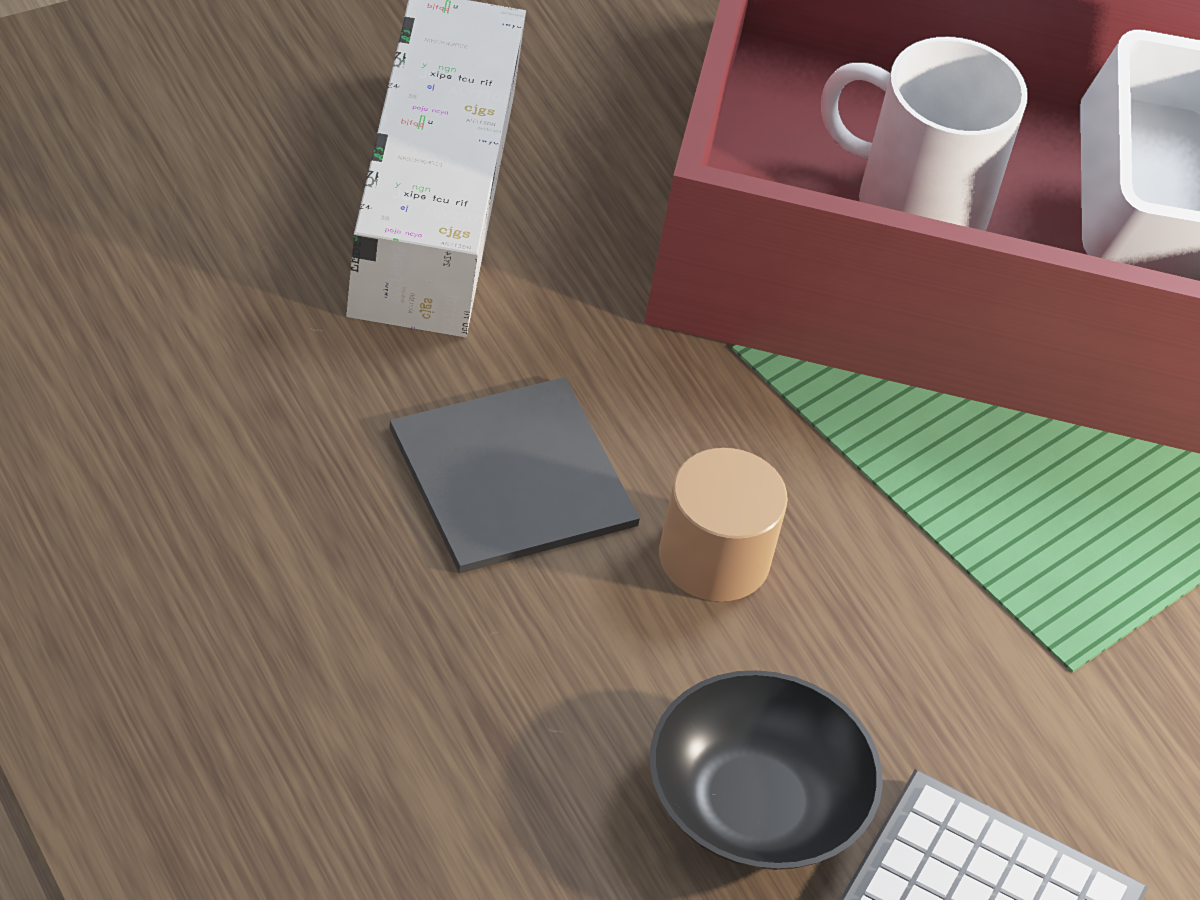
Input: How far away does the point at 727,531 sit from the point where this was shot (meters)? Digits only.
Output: 1.68
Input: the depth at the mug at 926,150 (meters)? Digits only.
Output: 1.83
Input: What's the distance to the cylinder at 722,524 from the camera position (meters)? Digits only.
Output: 1.68
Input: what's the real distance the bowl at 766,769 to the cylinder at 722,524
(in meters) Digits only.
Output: 0.13
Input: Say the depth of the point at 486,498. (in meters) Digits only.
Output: 1.73
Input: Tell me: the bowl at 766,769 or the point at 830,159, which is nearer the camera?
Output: bowl at 766,769
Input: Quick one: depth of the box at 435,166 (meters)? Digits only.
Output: 1.80
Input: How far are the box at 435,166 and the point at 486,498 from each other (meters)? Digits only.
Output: 0.19
